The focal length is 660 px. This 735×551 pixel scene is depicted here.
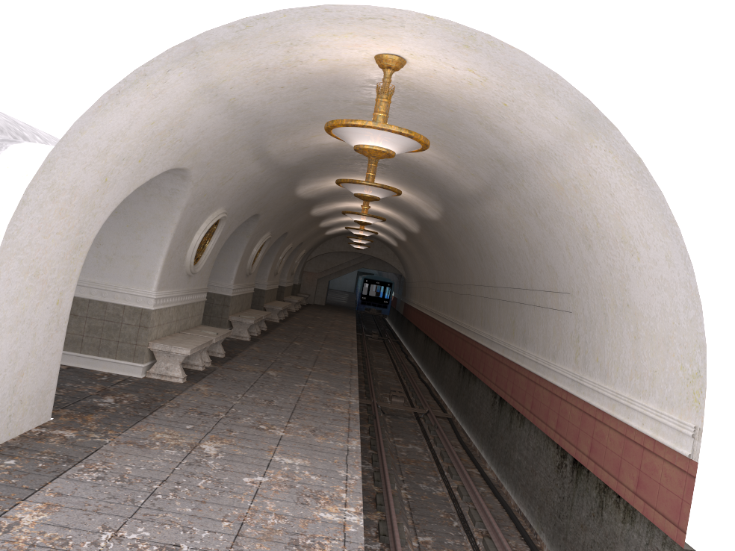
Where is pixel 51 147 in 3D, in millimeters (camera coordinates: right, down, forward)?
(-3647, -1480, 7649)

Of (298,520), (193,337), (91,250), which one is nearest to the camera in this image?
(298,520)

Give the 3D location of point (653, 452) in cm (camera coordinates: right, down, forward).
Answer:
(252, 156, 585)

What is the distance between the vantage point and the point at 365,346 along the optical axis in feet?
86.3

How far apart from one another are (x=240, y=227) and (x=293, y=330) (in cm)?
566

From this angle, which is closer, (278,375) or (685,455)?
(685,455)

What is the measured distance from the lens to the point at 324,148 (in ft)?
35.1

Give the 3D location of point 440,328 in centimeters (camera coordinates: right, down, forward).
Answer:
(222, 163, 2017)

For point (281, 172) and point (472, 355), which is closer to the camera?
point (281, 172)

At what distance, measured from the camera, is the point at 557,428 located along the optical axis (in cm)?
838

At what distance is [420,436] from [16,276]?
9.90 m

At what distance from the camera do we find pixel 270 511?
5209 millimetres

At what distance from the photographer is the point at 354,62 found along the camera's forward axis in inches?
253

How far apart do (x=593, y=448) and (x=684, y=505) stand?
1952 millimetres

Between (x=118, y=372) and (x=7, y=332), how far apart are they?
4.00 m

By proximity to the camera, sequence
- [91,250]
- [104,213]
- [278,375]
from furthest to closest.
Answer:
[278,375] → [91,250] → [104,213]

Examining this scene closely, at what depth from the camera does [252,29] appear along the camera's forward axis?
5294 millimetres

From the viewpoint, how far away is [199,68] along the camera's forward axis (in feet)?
18.5

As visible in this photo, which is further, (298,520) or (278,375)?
(278,375)

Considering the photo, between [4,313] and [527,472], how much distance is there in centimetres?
723

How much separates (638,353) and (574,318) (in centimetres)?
183

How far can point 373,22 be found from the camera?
17.7ft

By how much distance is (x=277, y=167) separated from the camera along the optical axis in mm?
11021
